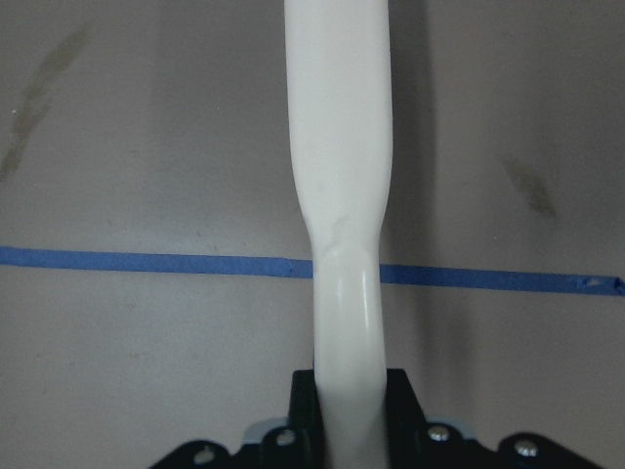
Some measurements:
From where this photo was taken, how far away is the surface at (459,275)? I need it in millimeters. 241 mm
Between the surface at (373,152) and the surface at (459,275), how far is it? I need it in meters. 0.105 m
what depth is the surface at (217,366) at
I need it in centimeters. 24.8 cm
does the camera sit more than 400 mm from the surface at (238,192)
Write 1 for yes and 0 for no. 0
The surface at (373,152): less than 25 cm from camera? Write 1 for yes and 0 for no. 1
